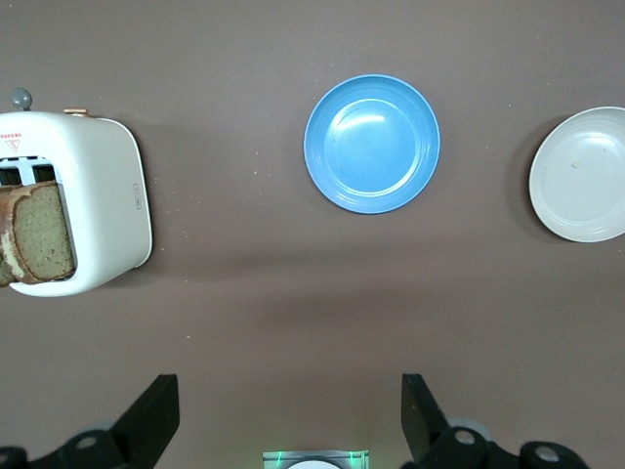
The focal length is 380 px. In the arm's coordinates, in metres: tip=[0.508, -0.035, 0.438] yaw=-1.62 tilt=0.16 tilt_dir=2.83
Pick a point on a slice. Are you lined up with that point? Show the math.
Slice: at (35, 246)
Where the gripper would land: (320, 211)
Error right in the picture ≈ -0.303 m
Error up in the picture ≈ 0.000 m
Picture right, in the arm's axes = (cos(yaw), sin(yaw)) = (cos(-1.62), sin(-1.62)) = (-0.049, -0.999)
Picture up, in the arm's axes = (-sin(yaw), cos(yaw)) = (0.999, -0.049)
Move = error right × picture right + error up × picture up = -0.303 × (-0.049, -0.999) + 0.000 × (0.999, -0.049) = (0.015, 0.303) m
Goal = tip + move = (0.508, -0.035) + (0.015, 0.303) = (0.523, 0.268) m
Distance to move = √(0.015² + 0.303²) = 0.303 m
Lined up (within 0.02 m)? 0.303 ≥ 0.02, so no
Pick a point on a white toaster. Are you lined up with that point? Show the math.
White toaster: at (85, 151)
Where the gripper would land: (320, 211)
Error right in the picture ≈ -0.276 m
Error up in the picture ≈ 0.099 m
Picture right, in the arm's axes = (cos(yaw), sin(yaw)) = (cos(-1.62), sin(-1.62)) = (-0.049, -0.999)
Picture up, in the arm's axes = (-sin(yaw), cos(yaw)) = (0.999, -0.049)
Move = error right × picture right + error up × picture up = -0.276 × (-0.049, -0.999) + 0.099 × (0.999, -0.049) = (0.112, 0.271) m
Goal = tip + move = (0.508, -0.035) + (0.112, 0.271) = (0.620, 0.236) m
Distance to move = √(0.112² + 0.271²) = 0.293 m
Lined up (within 0.02 m)? 0.293 ≥ 0.02, so no
